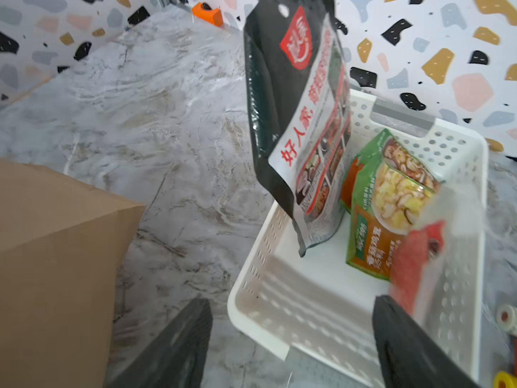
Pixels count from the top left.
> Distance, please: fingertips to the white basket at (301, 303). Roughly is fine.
21 cm
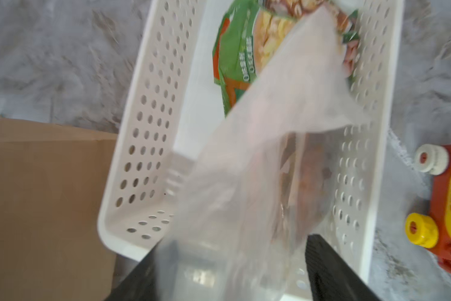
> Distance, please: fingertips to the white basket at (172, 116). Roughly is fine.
18 cm
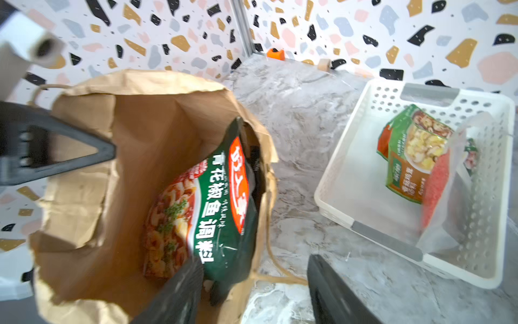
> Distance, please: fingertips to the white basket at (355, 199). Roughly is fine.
32 cm
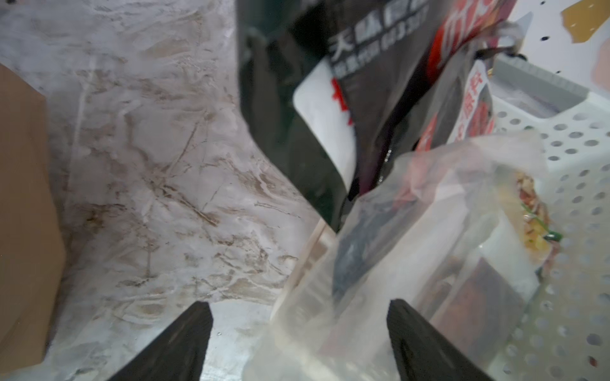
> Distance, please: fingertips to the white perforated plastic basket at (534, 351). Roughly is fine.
22 cm
